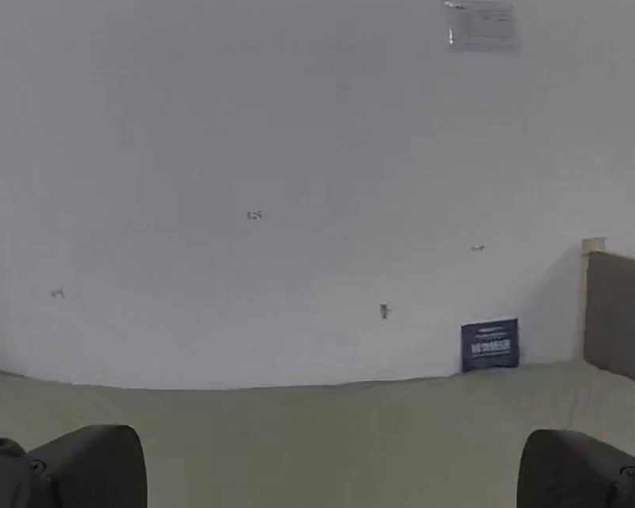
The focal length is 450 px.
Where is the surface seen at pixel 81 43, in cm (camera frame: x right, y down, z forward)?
(-72.6, -62.6, 114.4)

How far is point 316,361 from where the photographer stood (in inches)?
48.16

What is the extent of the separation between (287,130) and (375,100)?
250 mm

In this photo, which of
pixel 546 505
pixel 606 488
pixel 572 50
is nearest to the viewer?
pixel 606 488

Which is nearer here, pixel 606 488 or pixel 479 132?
pixel 606 488

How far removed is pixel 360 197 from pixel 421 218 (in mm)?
173

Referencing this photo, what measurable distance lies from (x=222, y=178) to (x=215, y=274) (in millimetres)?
259

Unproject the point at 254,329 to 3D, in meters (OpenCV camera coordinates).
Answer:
(-0.173, 0.208, 1.218)

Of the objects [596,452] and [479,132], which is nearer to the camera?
[596,452]

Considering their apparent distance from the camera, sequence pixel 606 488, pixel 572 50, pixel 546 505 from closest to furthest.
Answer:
pixel 606 488 < pixel 546 505 < pixel 572 50

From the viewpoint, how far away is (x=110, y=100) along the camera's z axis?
116.1 cm

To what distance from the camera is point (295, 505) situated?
2.191 feet

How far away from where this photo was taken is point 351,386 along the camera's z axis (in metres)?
1.172

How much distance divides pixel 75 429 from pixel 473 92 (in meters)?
1.338

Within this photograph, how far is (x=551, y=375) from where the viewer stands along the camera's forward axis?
1.061 metres

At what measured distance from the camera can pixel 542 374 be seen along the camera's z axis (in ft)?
3.542

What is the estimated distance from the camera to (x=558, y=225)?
3.841 ft

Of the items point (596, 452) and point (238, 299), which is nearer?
point (596, 452)

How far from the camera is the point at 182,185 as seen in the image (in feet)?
3.879

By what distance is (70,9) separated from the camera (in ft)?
3.714

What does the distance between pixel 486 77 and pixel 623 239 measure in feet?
2.146

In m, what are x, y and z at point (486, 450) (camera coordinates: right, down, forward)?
(0.320, 0.380, 0.770)

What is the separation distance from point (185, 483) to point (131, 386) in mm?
607
